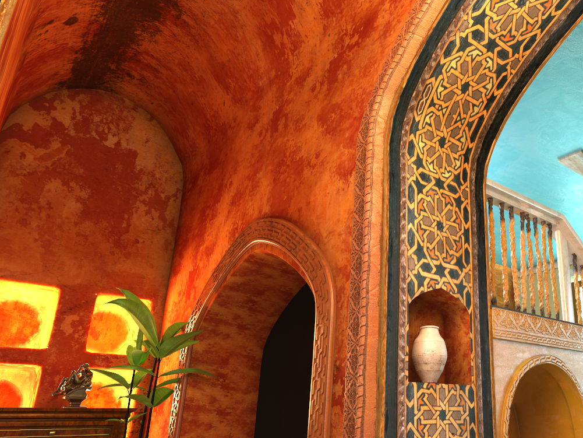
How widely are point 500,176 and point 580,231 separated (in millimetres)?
2990

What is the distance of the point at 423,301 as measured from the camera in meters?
3.62

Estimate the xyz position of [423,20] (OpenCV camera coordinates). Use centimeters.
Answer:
(86, -134, 334)

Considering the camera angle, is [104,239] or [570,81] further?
[104,239]

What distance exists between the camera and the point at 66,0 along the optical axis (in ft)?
17.4

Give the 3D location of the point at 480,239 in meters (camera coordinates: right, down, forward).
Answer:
(1.49, 0.15, 3.76)

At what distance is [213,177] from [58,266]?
1.99 m

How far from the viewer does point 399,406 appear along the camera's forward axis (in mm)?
2911

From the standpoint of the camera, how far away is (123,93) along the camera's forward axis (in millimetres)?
7416

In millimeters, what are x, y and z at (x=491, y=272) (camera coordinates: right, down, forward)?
(1662, 438, 3912)

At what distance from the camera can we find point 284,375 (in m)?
5.42

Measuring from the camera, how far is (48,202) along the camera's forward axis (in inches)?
262

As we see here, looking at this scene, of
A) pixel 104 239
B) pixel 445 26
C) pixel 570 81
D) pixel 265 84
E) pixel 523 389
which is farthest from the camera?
pixel 104 239

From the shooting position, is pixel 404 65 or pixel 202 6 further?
pixel 202 6

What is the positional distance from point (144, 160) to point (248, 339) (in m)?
2.99

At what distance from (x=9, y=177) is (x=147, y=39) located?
2.17 metres

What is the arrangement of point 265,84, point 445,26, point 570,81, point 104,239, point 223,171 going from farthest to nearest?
point 104,239
point 223,171
point 265,84
point 570,81
point 445,26

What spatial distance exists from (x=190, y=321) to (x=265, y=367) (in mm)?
983

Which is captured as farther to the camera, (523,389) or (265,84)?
(265,84)

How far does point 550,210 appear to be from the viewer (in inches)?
176

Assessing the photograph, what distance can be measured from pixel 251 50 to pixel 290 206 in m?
2.05

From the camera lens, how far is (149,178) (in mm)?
7327

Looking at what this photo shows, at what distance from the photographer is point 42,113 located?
6.93 m
